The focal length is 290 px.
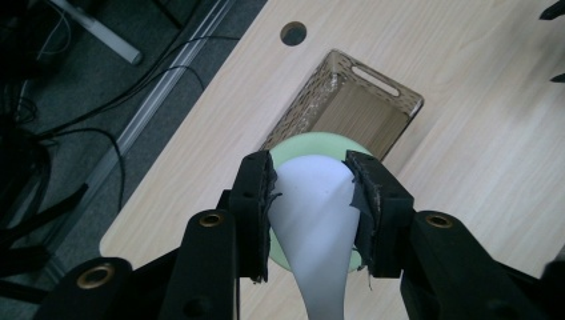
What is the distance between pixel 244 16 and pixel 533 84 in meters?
1.123

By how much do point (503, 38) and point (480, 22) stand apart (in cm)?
4.3

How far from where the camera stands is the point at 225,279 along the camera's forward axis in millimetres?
54

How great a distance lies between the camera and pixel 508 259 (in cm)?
40.2

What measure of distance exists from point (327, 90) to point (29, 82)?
1.722 metres

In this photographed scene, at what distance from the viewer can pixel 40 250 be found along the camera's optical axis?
4.279 feet

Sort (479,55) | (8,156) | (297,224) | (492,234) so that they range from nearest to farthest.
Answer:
(297,224) < (492,234) < (479,55) < (8,156)

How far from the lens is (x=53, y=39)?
1.488m

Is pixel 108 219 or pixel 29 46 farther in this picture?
pixel 29 46

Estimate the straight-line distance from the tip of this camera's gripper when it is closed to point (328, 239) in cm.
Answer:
3.1

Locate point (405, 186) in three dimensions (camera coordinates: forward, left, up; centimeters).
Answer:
(44.5, -19.0, -4.0)

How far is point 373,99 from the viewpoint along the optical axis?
47.5 cm

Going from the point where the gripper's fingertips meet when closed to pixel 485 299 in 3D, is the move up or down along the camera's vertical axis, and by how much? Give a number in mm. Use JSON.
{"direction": "down", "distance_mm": 16}

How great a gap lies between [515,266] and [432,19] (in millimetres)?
396

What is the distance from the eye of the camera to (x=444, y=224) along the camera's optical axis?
7.2cm

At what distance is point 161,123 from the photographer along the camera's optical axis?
1.275 metres

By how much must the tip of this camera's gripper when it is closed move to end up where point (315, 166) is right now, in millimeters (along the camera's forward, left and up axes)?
(-3, -3, 5)

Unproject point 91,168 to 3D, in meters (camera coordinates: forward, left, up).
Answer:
(1.322, 0.880, -0.039)

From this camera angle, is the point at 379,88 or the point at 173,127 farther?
the point at 173,127

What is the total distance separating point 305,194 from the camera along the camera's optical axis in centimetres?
9.8

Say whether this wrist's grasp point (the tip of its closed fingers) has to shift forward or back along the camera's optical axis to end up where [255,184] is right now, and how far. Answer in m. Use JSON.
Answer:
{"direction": "back", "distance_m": 0.029}

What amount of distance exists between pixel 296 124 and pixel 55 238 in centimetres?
140.2

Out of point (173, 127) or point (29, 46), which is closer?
point (173, 127)

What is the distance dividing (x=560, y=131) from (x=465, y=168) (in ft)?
0.448

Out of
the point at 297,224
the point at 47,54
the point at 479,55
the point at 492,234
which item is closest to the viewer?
the point at 297,224

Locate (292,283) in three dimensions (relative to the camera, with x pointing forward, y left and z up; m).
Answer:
(0.462, -0.016, -0.197)

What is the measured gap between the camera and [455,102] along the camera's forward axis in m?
0.448
